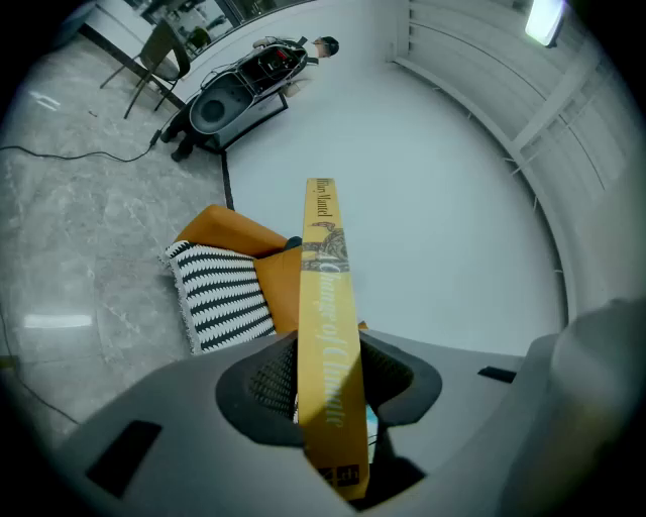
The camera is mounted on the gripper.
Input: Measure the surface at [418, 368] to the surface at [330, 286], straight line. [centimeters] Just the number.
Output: 6.5
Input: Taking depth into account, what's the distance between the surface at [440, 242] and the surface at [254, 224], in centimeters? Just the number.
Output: 108.1
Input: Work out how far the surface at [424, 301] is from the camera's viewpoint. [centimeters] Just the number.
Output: 80.0
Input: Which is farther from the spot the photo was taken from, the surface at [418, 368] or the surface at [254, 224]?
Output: surface at [254, 224]
